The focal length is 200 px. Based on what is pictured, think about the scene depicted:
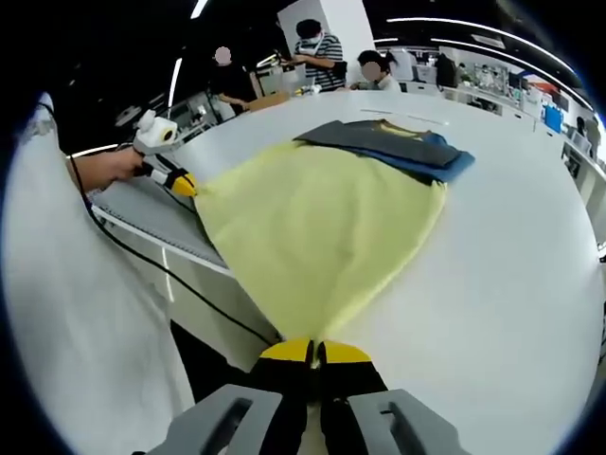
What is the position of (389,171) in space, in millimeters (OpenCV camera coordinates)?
(104, -96, 236)

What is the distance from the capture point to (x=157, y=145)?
25.4 centimetres

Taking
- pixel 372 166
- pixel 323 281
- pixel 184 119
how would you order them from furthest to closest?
pixel 184 119
pixel 372 166
pixel 323 281

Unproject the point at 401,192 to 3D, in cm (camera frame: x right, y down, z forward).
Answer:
(10.1, -5.8, 20.3)

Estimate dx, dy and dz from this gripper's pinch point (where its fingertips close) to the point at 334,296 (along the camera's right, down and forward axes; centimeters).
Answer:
(0.5, -2.1, 0.3)

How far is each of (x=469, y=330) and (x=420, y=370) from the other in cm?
4.5

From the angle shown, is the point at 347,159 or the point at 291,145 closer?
the point at 347,159

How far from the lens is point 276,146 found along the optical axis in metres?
0.387

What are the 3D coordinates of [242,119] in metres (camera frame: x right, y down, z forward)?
(-0.434, -0.803, 1.059)

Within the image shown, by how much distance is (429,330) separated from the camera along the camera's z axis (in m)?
0.108

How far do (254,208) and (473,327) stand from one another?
10.30 inches

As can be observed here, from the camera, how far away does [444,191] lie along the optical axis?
0.190 m

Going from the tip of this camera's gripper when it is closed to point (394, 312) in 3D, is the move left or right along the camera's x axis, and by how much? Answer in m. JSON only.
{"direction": "right", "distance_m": 0.046}

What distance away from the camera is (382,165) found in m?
0.248

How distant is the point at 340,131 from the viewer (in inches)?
14.47

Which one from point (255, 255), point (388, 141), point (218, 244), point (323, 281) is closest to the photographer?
point (323, 281)

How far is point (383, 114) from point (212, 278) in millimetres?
598

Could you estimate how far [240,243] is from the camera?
0.198 metres

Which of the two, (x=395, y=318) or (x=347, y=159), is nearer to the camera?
(x=395, y=318)

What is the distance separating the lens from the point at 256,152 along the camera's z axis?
16.91 inches

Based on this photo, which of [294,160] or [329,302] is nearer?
[329,302]

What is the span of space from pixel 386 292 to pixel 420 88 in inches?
99.53

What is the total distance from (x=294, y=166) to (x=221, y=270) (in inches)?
7.77

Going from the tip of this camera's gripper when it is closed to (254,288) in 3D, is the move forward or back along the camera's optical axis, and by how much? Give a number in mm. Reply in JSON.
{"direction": "forward", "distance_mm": 25}

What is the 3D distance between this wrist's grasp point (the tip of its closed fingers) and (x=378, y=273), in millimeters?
51

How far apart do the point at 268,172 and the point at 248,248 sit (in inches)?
7.12

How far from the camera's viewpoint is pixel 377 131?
13.65 inches
